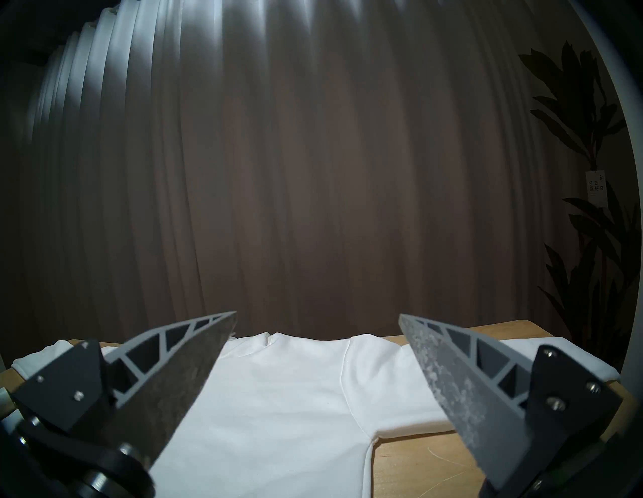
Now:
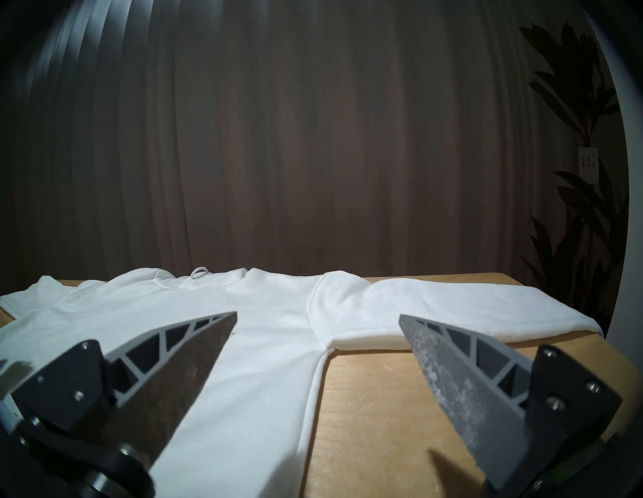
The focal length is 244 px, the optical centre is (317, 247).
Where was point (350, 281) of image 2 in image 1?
[380, 346]
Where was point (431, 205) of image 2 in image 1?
[444, 242]
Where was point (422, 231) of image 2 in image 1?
[437, 268]
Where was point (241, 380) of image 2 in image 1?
[289, 479]
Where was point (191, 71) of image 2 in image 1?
[198, 121]
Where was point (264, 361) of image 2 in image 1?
[309, 456]
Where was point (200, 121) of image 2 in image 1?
[209, 170]
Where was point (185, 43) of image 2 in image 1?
[191, 92]
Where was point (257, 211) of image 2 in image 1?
[270, 256]
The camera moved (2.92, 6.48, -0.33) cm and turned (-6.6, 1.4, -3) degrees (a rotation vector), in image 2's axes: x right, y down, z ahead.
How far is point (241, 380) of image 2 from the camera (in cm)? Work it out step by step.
Match in image 1: (289, 479)
Lens distortion: too large to triangulate
Depth by eye ≈ 21.5 cm
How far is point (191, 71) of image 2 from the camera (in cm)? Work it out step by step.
Match in image 1: (198, 121)
Lens distortion: too large to triangulate
Depth by eye ≈ 99.2 cm
